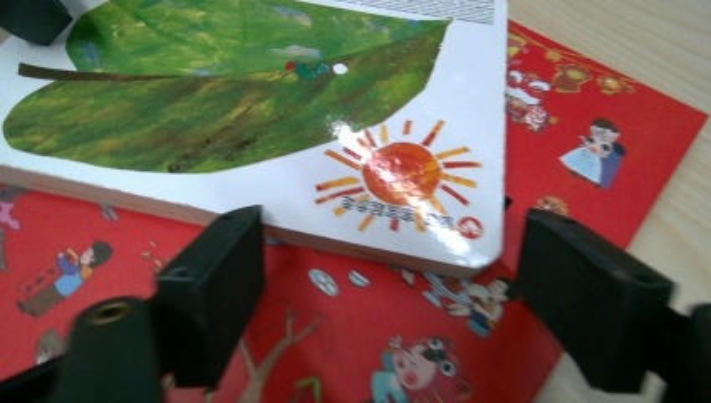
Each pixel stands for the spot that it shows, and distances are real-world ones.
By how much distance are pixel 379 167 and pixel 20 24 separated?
12.1 centimetres

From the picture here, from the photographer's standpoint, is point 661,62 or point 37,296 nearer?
point 37,296

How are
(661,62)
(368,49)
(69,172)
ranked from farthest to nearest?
(661,62)
(368,49)
(69,172)

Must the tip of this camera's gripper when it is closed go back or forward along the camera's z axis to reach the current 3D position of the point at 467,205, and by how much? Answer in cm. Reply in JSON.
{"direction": "back", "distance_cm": 2.1}

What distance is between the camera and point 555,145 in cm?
12.8

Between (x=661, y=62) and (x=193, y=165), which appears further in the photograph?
(x=661, y=62)

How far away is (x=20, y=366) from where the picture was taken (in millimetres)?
92

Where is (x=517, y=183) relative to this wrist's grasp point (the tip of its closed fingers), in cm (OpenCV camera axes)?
(4.5, -1.2, 0.8)

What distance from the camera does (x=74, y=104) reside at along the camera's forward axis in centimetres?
10.2

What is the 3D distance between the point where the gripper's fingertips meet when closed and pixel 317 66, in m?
0.053

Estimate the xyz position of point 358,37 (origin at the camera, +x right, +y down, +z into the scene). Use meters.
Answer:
(0.001, -0.055, 0.123)

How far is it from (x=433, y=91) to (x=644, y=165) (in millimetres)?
80

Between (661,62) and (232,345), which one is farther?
(661,62)

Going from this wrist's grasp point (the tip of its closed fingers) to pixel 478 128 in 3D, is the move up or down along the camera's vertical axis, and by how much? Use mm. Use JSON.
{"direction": "up", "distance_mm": 27}

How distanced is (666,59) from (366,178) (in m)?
0.169

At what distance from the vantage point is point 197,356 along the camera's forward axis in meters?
0.060

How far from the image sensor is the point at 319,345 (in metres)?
0.095

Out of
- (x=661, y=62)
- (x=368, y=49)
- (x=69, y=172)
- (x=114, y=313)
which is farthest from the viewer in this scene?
(x=661, y=62)

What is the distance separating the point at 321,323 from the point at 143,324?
5.2 centimetres

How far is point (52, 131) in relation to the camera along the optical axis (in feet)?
0.322

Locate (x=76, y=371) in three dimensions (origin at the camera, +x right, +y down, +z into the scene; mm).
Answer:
(-35, 21, 45)

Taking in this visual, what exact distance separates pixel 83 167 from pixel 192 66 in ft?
0.140

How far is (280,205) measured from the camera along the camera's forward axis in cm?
9.0

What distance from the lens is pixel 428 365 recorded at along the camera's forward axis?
0.306ft

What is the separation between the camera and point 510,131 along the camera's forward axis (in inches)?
5.15

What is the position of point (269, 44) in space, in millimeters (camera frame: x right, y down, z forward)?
(-28, -52, 120)

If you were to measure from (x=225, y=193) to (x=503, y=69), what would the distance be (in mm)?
95
